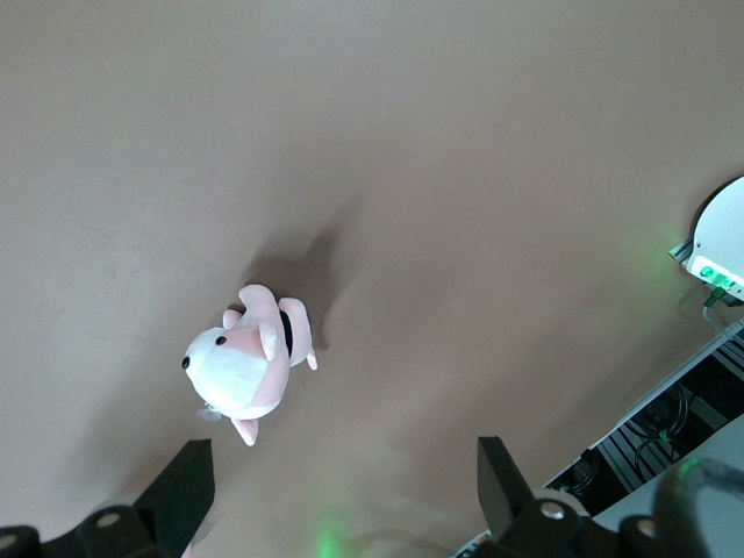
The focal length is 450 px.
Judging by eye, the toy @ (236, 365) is 0.461m from the camera.
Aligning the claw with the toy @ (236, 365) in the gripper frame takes 0.128m to the left and 0.061m down.
